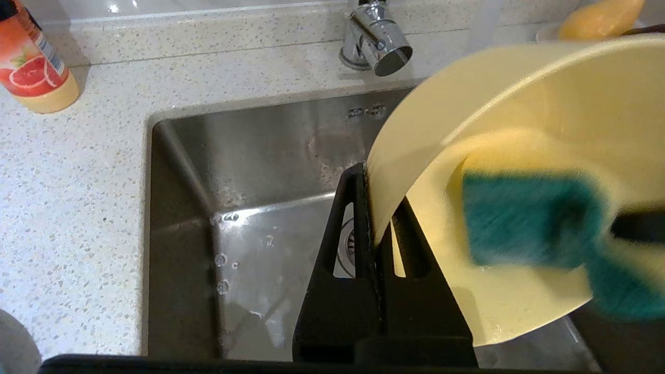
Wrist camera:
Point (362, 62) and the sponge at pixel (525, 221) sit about 0.344 metres from each other.
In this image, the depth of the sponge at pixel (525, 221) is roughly 0.146 metres.
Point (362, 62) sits 0.435 metres from the camera.
